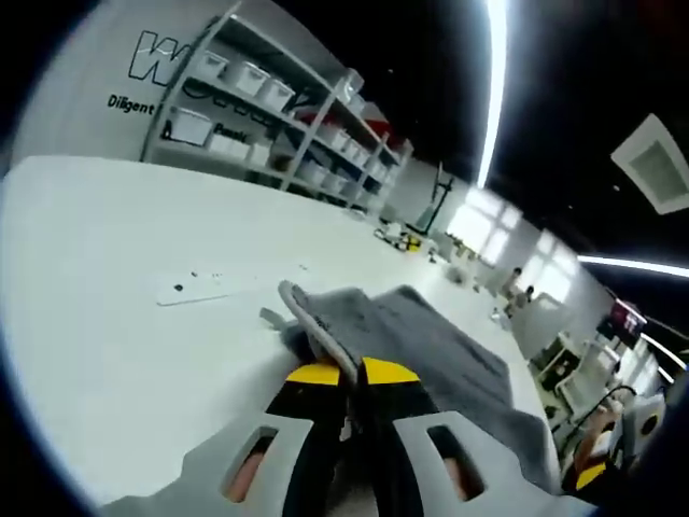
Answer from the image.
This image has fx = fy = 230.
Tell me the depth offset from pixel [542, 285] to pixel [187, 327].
-405 centimeters

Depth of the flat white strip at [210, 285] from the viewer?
22 centimeters

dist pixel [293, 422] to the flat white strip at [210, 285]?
22 centimeters

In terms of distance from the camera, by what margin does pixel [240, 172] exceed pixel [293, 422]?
228 centimeters

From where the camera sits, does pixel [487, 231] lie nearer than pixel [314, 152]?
No

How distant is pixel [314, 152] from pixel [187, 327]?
347 centimeters

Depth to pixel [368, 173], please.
345 centimeters

